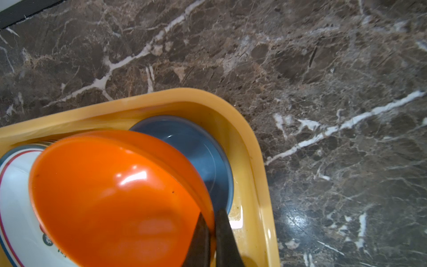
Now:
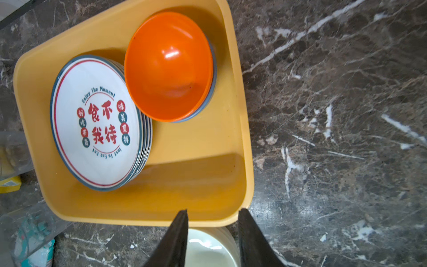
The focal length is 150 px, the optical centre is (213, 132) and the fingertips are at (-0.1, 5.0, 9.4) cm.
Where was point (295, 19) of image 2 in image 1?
[325, 110]
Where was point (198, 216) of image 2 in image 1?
out of view
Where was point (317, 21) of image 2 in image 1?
[353, 116]
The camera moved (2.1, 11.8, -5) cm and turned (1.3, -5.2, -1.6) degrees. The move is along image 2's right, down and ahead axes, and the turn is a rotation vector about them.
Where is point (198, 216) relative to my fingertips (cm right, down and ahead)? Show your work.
Match in image 1: out of view, so can't triangulate
Depth by eye ≈ 18.0 cm
Right of the camera ≈ -1.8 cm
Down from the camera ≈ 9.5 cm
From the fingertips = (right, down, depth) − fingertips = (-1.8, 9.5, 18.0) − (-0.1, 5.0, 9.4) = (-1.7, 4.5, 8.6) cm
If I closed now, would that point be between the fingertips? no
